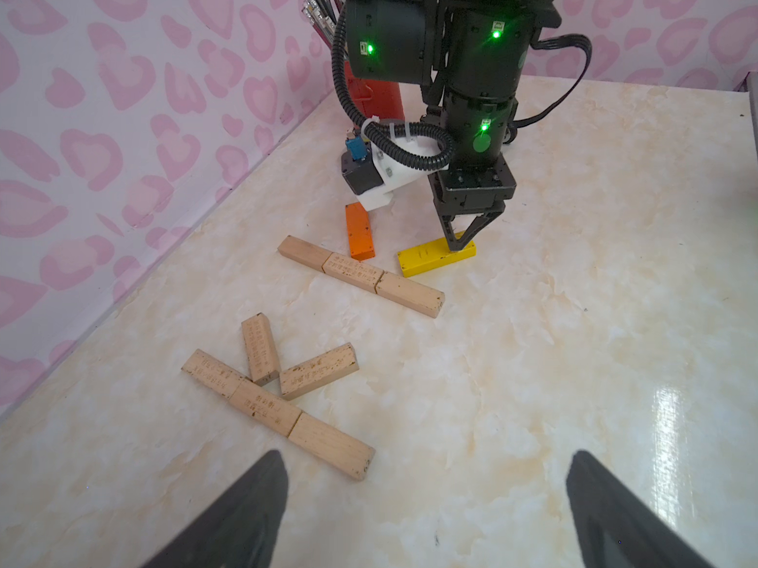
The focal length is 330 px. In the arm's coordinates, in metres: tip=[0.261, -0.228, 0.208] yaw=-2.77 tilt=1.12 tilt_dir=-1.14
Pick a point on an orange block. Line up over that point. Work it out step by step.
Orange block: pixel (360, 236)
Where the gripper would land: (461, 514)
Offset right in the image ~ -0.107 m
Offset up in the image ~ 0.274 m
Image right, in the arm's axes = (cos(yaw), sin(yaw)) = (cos(-2.77), sin(-2.77)) = (-0.932, -0.363)
Image up, in the arm's axes = (-sin(yaw), cos(yaw)) = (0.363, -0.932)
Move = offset right * image right + offset up * image up = -0.107 * (-0.932, -0.363) + 0.274 * (0.363, -0.932) = (0.199, -0.217) m
New position = tip + move = (0.261, -0.228) + (0.199, -0.217) = (0.460, -0.445) m
Length of the move = sqrt(0.199**2 + (-0.217)**2) = 0.294 m
Lined up to begin with (within 0.02 m)? 0.294 >= 0.02, so no
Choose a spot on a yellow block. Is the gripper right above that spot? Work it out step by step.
Yellow block: pixel (429, 257)
Where the gripper would land: (461, 514)
Offset right in the image ~ -0.020 m
Offset up in the image ~ 0.231 m
Image right, in the arm's axes = (cos(yaw), sin(yaw)) = (cos(-2.77), sin(-2.77)) = (-0.932, -0.363)
Image up, in the arm's axes = (-sin(yaw), cos(yaw)) = (0.363, -0.932)
Move = offset right * image right + offset up * image up = -0.020 * (-0.932, -0.363) + 0.231 * (0.363, -0.932) = (0.102, -0.208) m
New position = tip + move = (0.261, -0.228) + (0.102, -0.208) = (0.363, -0.436) m
Length of the move = sqrt(0.102**2 + (-0.208)**2) = 0.232 m
Lined up (within 0.02 m)? 0.232 >= 0.02, so no
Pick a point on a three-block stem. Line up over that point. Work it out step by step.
Three-block stem: pixel (278, 410)
Where the gripper would land: (461, 514)
Offset right in the image ~ -0.164 m
Offset up in the image ~ 0.077 m
Image right, in the arm's axes = (cos(yaw), sin(yaw)) = (cos(-2.77), sin(-2.77)) = (-0.932, -0.363)
Image up, in the arm's axes = (-sin(yaw), cos(yaw)) = (0.363, -0.932)
Move = offset right * image right + offset up * image up = -0.164 * (-0.932, -0.363) + 0.077 * (0.363, -0.932) = (0.181, -0.012) m
New position = tip + move = (0.261, -0.228) + (0.181, -0.012) = (0.442, -0.240) m
Length of the move = sqrt(0.181**2 + (-0.012)**2) = 0.181 m
Lined up to begin with (within 0.02 m)? 0.181 >= 0.02, so no
